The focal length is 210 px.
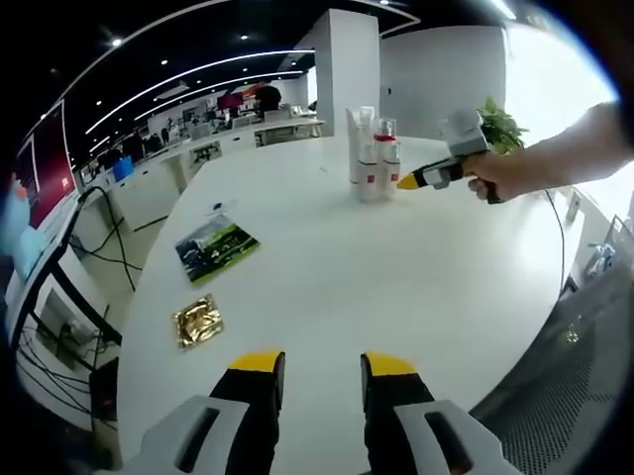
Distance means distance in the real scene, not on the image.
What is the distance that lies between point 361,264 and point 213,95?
5828 millimetres

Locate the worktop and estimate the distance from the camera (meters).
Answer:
[396, 287], 0.239 meters

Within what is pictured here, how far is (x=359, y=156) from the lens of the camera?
343 mm

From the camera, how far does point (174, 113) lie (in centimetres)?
325.3

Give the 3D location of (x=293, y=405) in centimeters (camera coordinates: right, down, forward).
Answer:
(-2.7, 12.6, 14.7)

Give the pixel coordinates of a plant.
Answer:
[498,124]

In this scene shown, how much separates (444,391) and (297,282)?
0.669 feet

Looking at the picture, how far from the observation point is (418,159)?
673mm

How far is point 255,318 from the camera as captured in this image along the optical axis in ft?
0.71

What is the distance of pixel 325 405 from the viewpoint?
14.6 centimetres

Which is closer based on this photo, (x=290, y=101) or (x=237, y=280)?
(x=237, y=280)

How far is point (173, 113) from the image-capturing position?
127.59 inches

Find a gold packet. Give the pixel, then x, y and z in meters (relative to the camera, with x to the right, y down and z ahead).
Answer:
(198, 320), at (-0.151, 0.074, 0.210)

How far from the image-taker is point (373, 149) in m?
0.34

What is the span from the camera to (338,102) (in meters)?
2.08

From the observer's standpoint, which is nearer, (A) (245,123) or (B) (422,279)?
(B) (422,279)

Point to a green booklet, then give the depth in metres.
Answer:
[215,243], 0.318 metres

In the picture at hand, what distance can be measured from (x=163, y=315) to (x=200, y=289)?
68 millimetres

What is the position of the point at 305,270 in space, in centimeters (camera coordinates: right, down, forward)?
(-2.5, 1.5, 26.7)

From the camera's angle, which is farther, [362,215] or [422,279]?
[362,215]

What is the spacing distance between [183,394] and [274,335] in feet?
0.40
